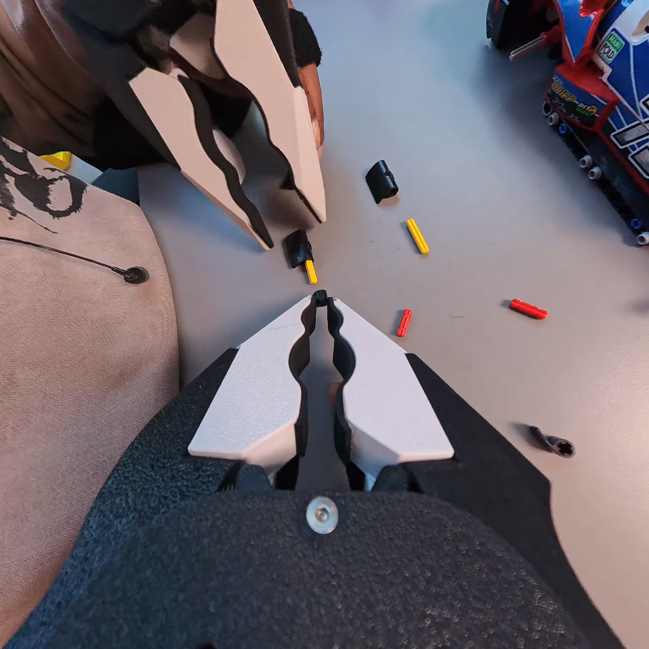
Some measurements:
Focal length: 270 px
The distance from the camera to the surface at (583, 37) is 122 mm.
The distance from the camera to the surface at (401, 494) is 52 mm.
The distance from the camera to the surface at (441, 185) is 165 mm.
